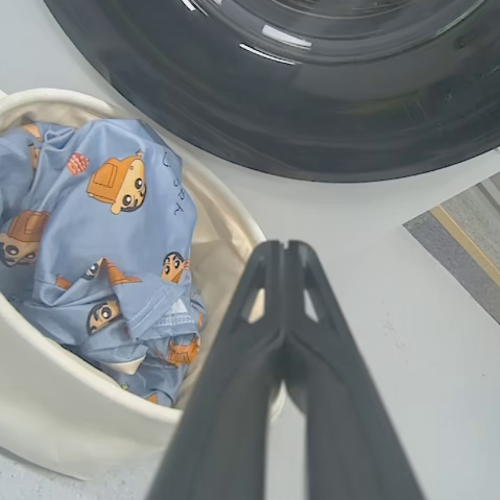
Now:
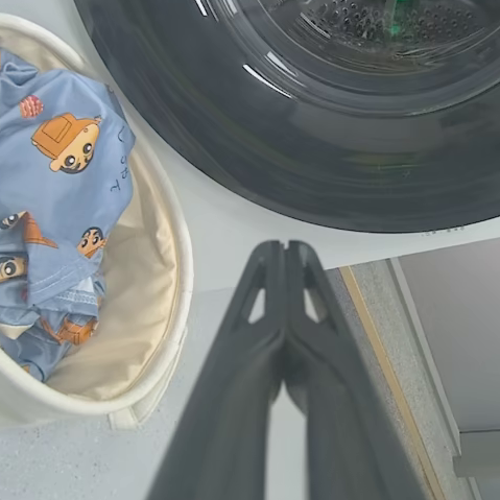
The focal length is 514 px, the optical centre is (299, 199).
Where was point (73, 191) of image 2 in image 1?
[140, 226]
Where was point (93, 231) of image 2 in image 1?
[172, 256]
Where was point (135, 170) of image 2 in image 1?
[192, 189]
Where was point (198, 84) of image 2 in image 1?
[219, 86]
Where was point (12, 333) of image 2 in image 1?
[129, 369]
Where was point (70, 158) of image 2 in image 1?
[126, 197]
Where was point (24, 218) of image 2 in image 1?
[104, 264]
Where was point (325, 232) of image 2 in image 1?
[394, 186]
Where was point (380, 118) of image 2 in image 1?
[407, 53]
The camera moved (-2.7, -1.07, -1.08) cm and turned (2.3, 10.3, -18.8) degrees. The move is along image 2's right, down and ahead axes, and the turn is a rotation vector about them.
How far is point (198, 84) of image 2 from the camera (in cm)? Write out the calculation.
Match in image 1: (219, 86)
Lens distortion: small
With the camera's turn undone = (219, 86) rotated by (-2.3, -10.3, 18.8) degrees = (163, 68)
Disparity in x = 163 - 198 = -35 px
Pixels from centre = 163 - 299 = -136 px
Depth = (focal length * move right - pixels from centre * move ahead) / disparity = (514 * (-2.7) - (-136) * (-1.08)) / (-35) = (-1387.8 - 146.88) / (-35) = -1534.68 / (-35) = 43.8 cm
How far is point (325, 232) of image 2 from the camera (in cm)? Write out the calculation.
Match in image 1: (394, 186)
Lens distortion: small
With the camera's turn undone = (394, 186) rotated by (-2.3, -10.3, 18.8) degrees = (298, 222)
Disparity in x = 298 - 325 = -27 px
Pixels from centre = 298 - 299 = -1 px
Depth = (focal length * move right - pixels from centre * move ahead) / disparity = (514 * (-2.7) - (-1) * (-1.08)) / (-27) = (-1387.8 - 1.08) / (-27) = -1388.88 / (-27) = 51.4 cm
